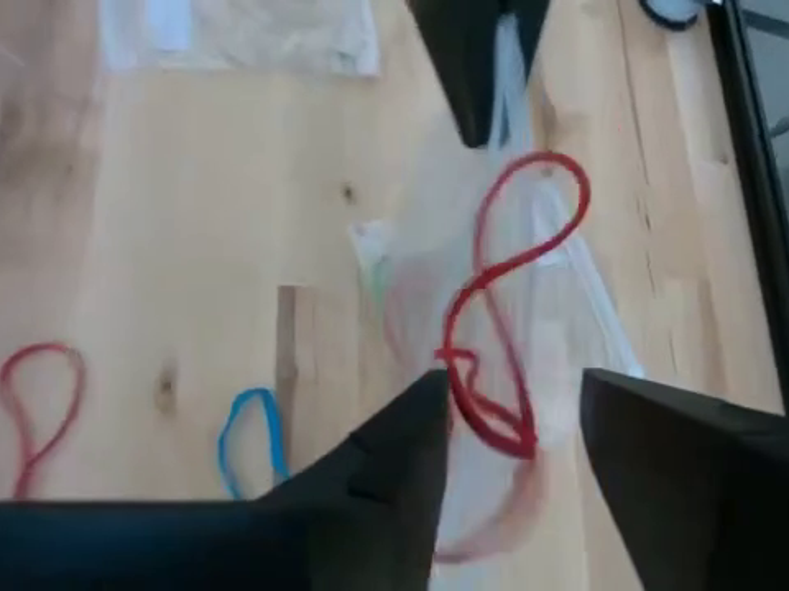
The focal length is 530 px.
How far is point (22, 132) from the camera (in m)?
0.264
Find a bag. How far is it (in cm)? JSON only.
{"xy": [313, 35], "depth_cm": 33.2}
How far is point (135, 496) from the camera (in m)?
0.243
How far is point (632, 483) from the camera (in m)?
0.086
